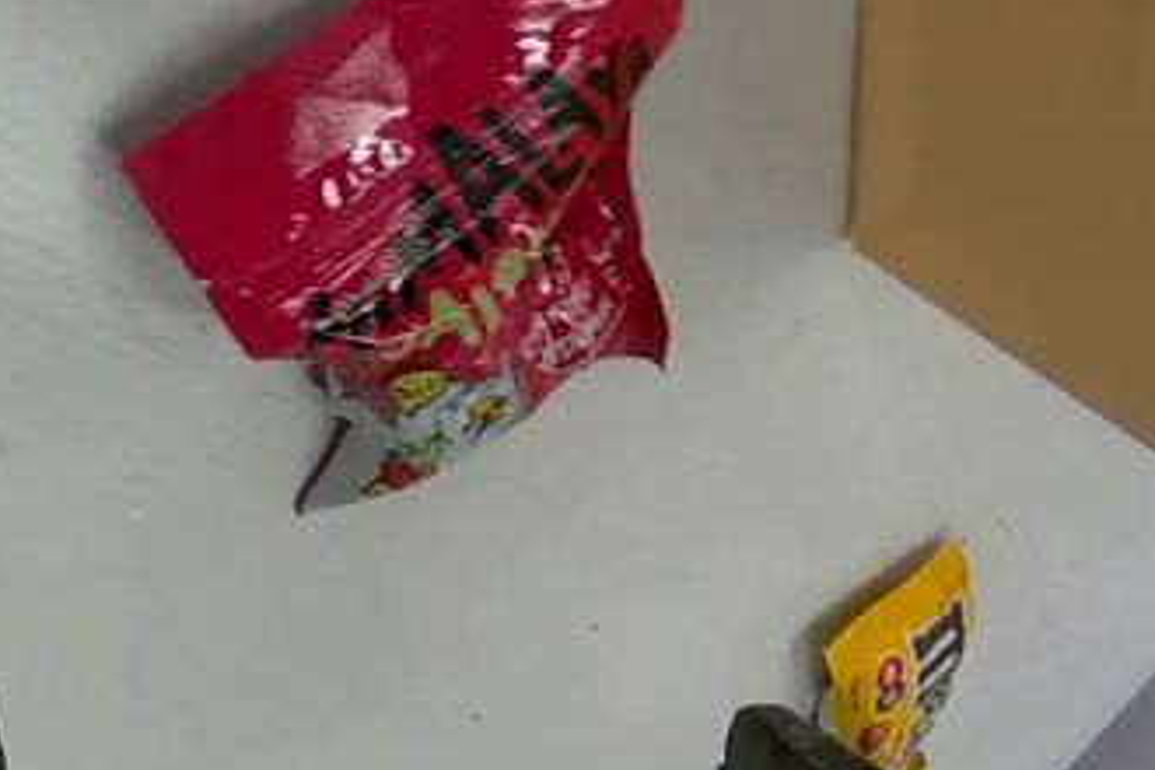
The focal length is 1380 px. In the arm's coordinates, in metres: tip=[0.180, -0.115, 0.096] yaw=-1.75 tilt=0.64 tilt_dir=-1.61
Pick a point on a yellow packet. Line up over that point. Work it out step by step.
Yellow packet: at (894, 663)
Going straight down, the gripper lands at: (22, 351)
Error right in the picture ≈ 0.237 m
Error up in the picture ≈ -0.211 m
Picture right, in the arm's axes = (cos(yaw), sin(yaw)) = (cos(-1.75), sin(-1.75)) = (-0.178, -0.984)
Picture up, in the arm's axes = (-sin(yaw), cos(yaw)) = (0.984, -0.178)
Move = error right × picture right + error up × picture up = 0.237 × (-0.178, -0.984) + (-0.211) × (0.984, -0.178) = (-0.250, -0.196) m
Target = tip + move = (0.180, -0.115) + (-0.250, -0.196) = (-0.070, -0.311) m
Length of the move = √((-0.250)² + (-0.196)²) = 0.318 m
Lined up before moving (within 0.02 m)? 0.318 ≥ 0.02, so no
